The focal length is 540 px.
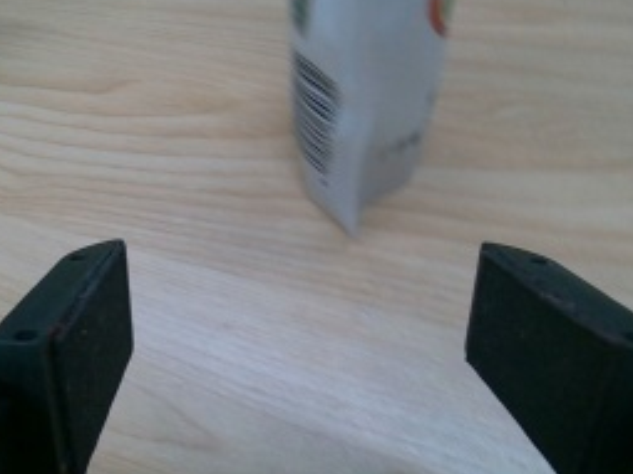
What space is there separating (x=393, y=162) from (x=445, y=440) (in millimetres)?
82

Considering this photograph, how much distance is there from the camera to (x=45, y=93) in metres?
0.22

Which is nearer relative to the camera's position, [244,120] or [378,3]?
[378,3]

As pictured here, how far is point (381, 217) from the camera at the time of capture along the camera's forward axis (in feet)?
0.58

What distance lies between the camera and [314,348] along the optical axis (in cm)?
14.3

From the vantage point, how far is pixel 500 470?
0.12 metres

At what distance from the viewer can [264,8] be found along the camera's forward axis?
27.0cm

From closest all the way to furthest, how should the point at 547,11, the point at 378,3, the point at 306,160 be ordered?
the point at 378,3 → the point at 306,160 → the point at 547,11

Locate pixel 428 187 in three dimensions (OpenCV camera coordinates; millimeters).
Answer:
(37, -16, 187)

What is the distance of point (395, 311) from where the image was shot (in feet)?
0.50

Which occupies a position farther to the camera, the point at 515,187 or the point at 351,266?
the point at 515,187

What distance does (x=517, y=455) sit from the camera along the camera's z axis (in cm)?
12.7

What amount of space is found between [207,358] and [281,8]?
0.641ft

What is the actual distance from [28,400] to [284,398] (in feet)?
0.26

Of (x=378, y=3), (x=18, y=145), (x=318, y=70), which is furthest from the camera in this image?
(x=18, y=145)

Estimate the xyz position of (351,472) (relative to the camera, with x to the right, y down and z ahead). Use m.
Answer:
(0.008, 0.054, 0.122)

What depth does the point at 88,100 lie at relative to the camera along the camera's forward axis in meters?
0.22

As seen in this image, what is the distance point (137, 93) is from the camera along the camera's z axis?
222mm

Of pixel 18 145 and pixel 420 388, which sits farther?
pixel 18 145

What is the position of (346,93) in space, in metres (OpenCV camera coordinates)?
(0.007, -0.037, 0.142)

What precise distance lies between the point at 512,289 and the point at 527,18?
213 millimetres

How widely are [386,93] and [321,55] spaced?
20 mm

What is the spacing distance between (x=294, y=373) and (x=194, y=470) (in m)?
0.03
